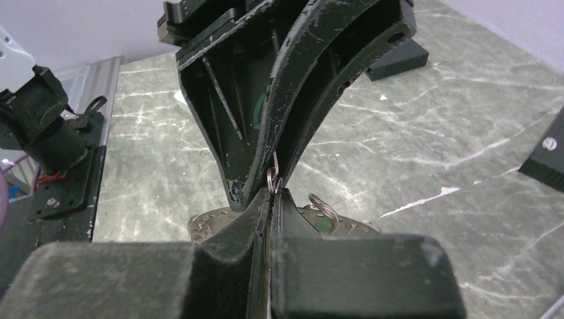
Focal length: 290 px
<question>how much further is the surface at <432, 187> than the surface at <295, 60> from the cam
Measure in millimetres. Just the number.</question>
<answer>228</answer>
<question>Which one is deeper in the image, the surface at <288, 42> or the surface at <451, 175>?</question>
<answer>surface at <451, 175></answer>
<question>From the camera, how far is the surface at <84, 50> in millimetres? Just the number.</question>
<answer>594</answer>
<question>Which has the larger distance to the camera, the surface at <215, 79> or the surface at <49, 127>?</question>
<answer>surface at <49, 127></answer>
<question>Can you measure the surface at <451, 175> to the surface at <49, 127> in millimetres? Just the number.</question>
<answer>510</answer>
